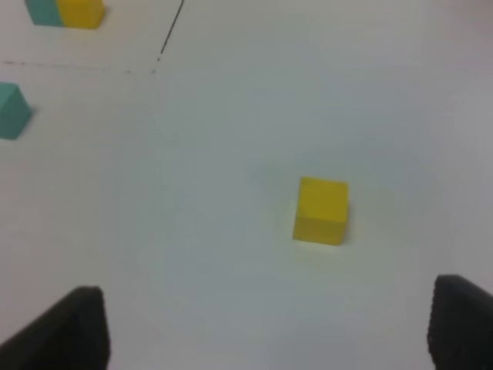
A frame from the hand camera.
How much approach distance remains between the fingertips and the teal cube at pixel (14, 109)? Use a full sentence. Ignoring sideways offset, the teal cube at pixel (14, 109) is ahead of the fingertips along the gripper's pointing direction by 35.7 cm.
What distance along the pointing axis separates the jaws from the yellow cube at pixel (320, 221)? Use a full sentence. The gripper's remaining advance to be level with the yellow cube at pixel (320, 221) is 23.6 cm.
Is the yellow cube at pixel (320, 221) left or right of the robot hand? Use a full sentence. To bring the tool in line with the yellow cube at pixel (320, 221), nudge it right.
